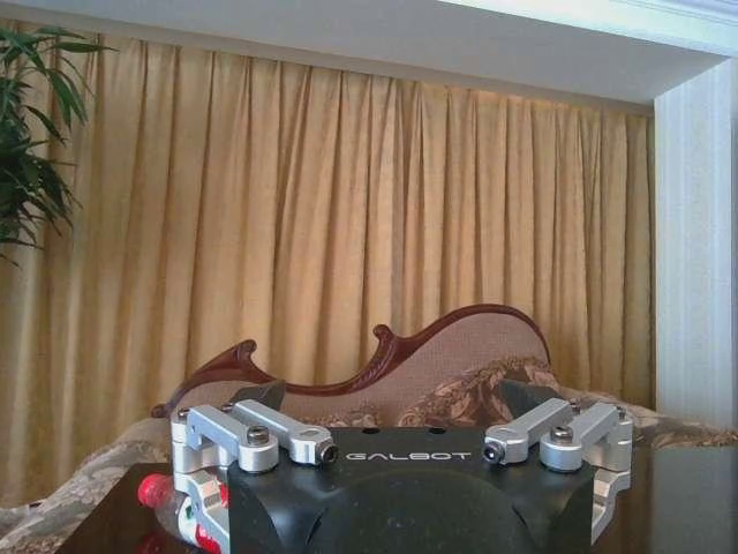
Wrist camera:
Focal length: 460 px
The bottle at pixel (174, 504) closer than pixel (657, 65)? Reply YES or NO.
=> YES
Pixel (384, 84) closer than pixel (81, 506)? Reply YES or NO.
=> NO
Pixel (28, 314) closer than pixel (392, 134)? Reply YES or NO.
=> YES
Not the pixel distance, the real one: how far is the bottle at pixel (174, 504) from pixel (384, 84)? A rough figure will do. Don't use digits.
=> Two hundred forty-eight centimetres
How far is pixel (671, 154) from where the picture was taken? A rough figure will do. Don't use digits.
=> Two hundred thirty-four centimetres
